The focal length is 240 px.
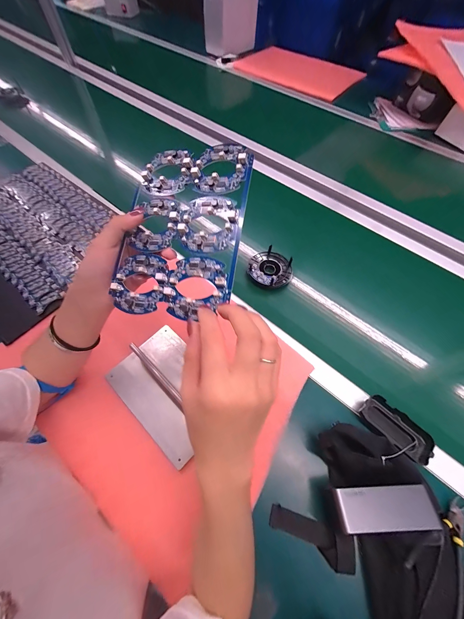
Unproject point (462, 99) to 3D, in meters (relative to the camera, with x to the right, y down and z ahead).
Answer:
(0.761, -0.691, 0.783)

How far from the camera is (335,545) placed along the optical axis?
0.329 meters

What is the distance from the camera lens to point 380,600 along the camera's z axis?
29.7cm

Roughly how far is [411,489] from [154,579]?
355 millimetres

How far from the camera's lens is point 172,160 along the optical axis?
0.929ft

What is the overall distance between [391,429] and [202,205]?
454 mm

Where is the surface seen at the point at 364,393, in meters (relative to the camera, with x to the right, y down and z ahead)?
(0.250, 0.158, 0.449)

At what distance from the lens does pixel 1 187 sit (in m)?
0.659

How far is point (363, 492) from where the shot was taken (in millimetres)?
317

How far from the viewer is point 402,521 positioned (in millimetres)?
299

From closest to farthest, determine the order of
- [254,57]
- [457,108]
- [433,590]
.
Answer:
[433,590] → [457,108] → [254,57]

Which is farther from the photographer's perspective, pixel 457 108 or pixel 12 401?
pixel 457 108

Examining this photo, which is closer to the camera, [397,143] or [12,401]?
[12,401]

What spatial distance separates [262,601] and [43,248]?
74.0 centimetres

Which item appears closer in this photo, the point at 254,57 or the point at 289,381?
the point at 289,381

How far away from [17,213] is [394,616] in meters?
1.018

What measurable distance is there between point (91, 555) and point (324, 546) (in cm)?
29.5

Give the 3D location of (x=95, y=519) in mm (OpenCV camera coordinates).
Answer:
(-181, 278, 315)

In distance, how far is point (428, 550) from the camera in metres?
0.322

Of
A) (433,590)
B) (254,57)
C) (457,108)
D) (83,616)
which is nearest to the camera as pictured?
(83,616)

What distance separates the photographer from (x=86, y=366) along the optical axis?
0.425m

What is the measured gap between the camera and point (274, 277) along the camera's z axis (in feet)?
1.702

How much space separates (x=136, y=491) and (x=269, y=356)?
1.140 ft
